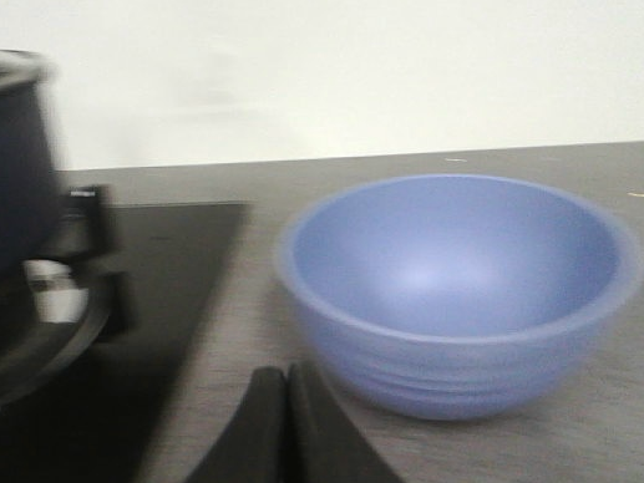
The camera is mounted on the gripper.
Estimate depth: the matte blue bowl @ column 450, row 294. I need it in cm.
34.0

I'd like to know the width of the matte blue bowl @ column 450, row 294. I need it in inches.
4.9

